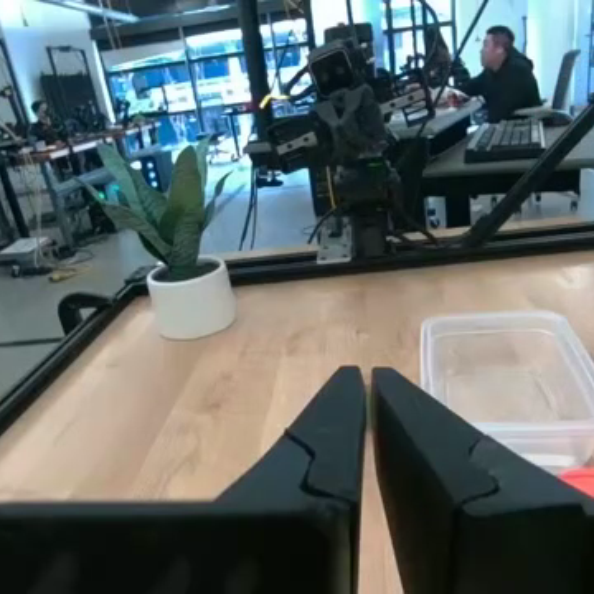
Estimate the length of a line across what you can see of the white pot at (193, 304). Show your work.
Actual span: about 9.4 cm
Opposite edges: (152, 307), (231, 289)
Span in the image = sqrt((231 - 152)^2 + (307 - 289)^2) = 81 px
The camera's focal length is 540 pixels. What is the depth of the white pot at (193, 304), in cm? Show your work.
Depth = focal length * actual span / span in the image = 540 * 9.4 / 81 = 62.7 cm
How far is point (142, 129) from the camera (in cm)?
432.8
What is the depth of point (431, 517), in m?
0.069
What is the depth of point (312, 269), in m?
0.769
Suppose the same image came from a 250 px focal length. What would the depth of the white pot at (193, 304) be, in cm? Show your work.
Depth = focal length * actual span / span in the image = 250 * 9.4 / 81 = 29.0 cm
